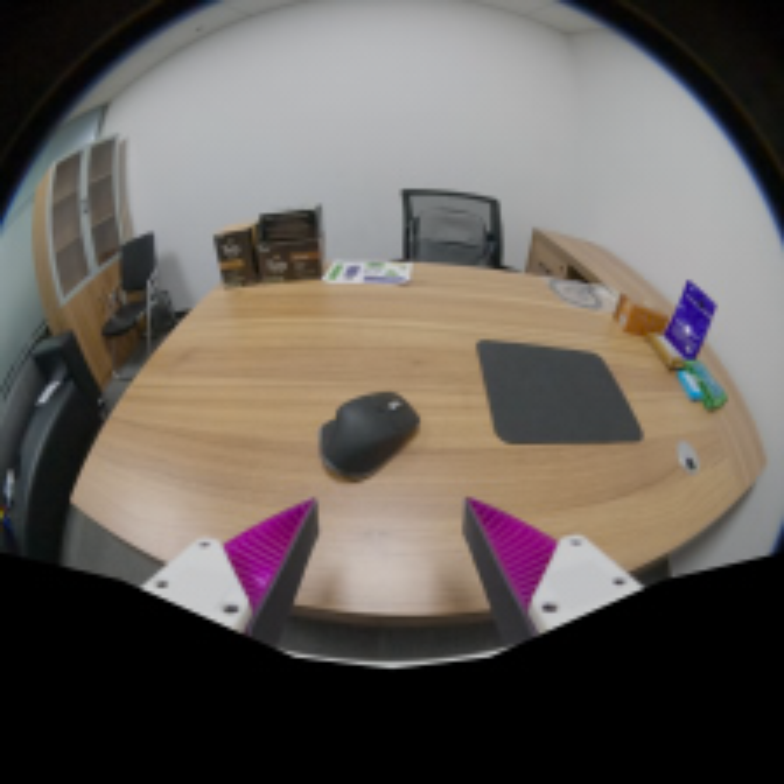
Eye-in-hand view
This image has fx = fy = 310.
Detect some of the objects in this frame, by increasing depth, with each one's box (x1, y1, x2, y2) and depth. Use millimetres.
1. black computer mouse: [322, 392, 420, 480]; 295 mm
2. black mouse pad: [476, 340, 644, 444]; 397 mm
3. orange box: [612, 294, 668, 336]; 535 mm
4. brown cardboard box: [214, 224, 259, 287]; 568 mm
5. brown cardboard box: [256, 238, 322, 284]; 615 mm
6. black chair: [402, 189, 508, 270]; 1027 mm
7. wooden cabinet: [525, 231, 598, 284]; 1207 mm

